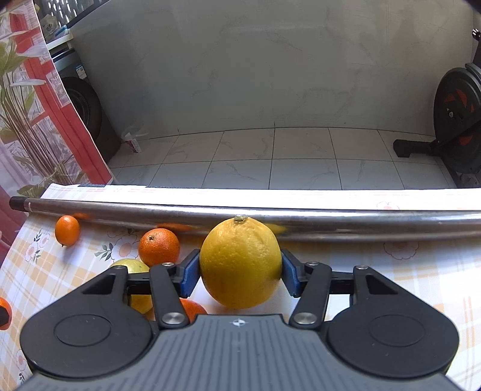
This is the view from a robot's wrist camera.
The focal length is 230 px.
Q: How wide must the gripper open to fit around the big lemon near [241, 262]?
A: 4.5 centimetres or so.
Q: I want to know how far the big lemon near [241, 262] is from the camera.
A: The camera is 10.8 centimetres from the big lemon near [241, 262].
